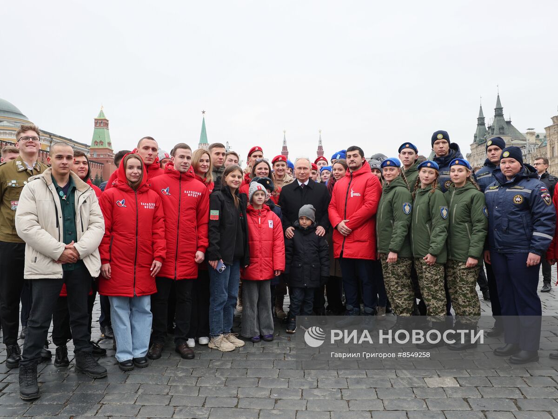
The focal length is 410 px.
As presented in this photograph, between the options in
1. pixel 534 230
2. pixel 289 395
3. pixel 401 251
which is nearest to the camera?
pixel 289 395

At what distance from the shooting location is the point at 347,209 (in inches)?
236

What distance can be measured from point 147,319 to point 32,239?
59.1 inches

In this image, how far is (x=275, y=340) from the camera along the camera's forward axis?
5.44 metres

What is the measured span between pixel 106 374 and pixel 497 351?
4.36m

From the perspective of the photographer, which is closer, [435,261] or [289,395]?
[289,395]

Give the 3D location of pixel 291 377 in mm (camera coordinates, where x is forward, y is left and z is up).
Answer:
(4178, -127, -1706)

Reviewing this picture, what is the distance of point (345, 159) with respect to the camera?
694 centimetres

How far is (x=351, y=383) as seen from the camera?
4.02 m

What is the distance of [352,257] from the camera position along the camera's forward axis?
19.0ft

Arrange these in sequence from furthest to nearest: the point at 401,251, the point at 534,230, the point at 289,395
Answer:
the point at 401,251
the point at 534,230
the point at 289,395

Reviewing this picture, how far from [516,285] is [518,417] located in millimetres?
1808

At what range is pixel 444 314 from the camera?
204 inches

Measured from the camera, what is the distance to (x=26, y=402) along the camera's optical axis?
12.3 feet

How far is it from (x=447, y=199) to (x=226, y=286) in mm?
3055

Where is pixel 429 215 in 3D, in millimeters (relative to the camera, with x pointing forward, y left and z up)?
(5221, -1942, -81)

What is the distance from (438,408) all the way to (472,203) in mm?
2550

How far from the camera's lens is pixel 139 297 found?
15.7 feet

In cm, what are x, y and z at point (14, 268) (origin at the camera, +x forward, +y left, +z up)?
(451, 281, -63)

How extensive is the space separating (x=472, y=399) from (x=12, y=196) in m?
5.18

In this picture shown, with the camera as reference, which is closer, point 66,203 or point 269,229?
point 66,203

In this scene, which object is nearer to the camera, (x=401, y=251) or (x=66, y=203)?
(x=66, y=203)

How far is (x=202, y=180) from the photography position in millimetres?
5609
